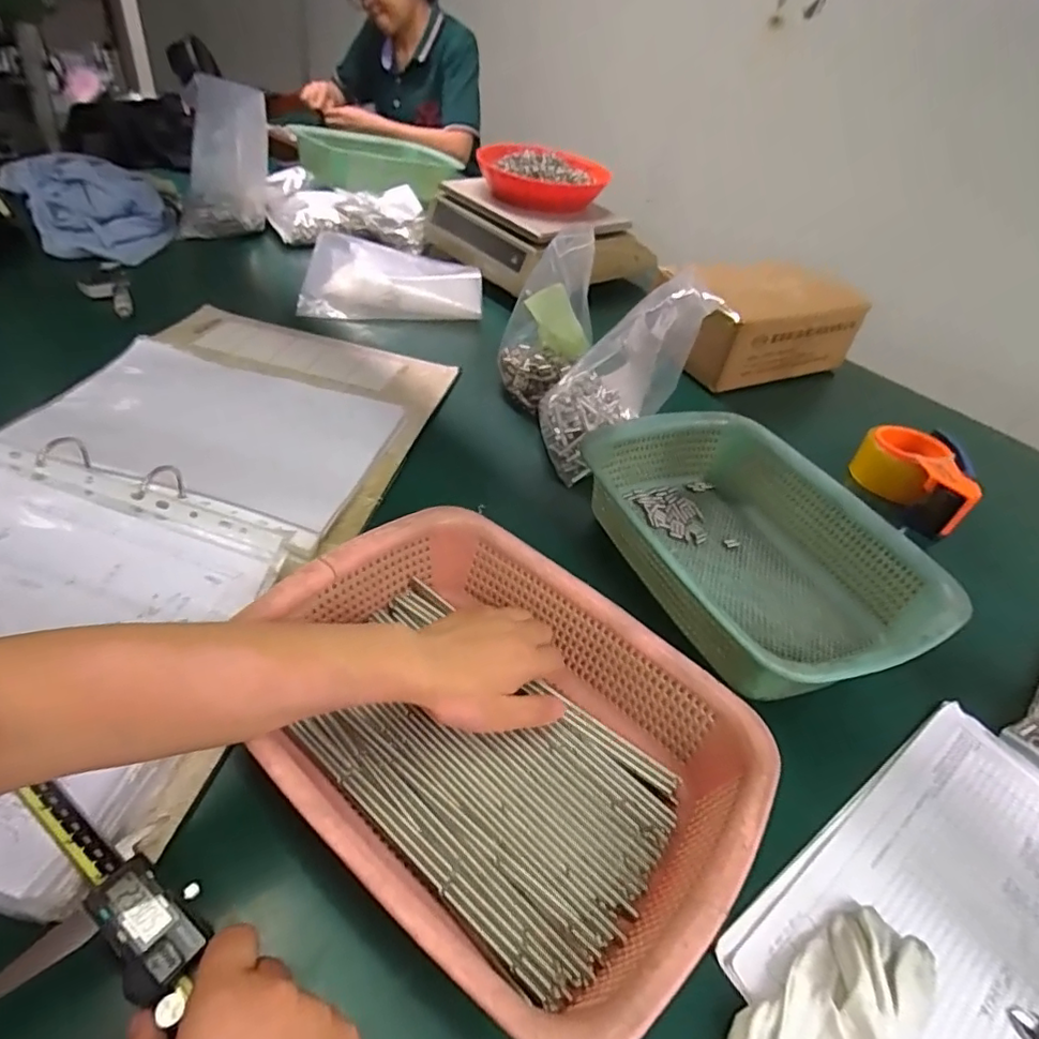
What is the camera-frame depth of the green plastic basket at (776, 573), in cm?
54.8
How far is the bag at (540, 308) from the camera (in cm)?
72.6
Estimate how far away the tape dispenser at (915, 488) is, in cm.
70.0
